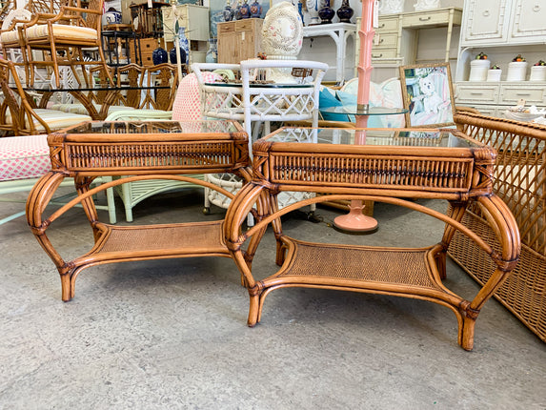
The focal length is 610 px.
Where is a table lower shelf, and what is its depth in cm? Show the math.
Location: (365, 276)
Edges: (277, 263), (470, 303)
Size in the image = sqrt((470 - 277)^2 + (303 - 263)^2) = 197 px
Physical size ≈ 51.6 cm
Distance = focal length * physical size / size in the image = 610 * 51.6 / 197 = 159.8 cm
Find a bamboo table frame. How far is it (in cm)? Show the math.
Location: (374, 182)
Edges: (231, 208), (514, 219)
Size in the image = sqrt((514 - 231)^2 + (219 - 208)^2) = 283 px
Physical size ≈ 68.8 cm
Distance = focal length * physical size / size in the image = 610 * 68.8 / 283 = 148.3 cm
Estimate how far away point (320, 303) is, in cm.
169.5
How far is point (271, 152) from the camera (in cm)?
148.7
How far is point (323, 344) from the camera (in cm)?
152.7
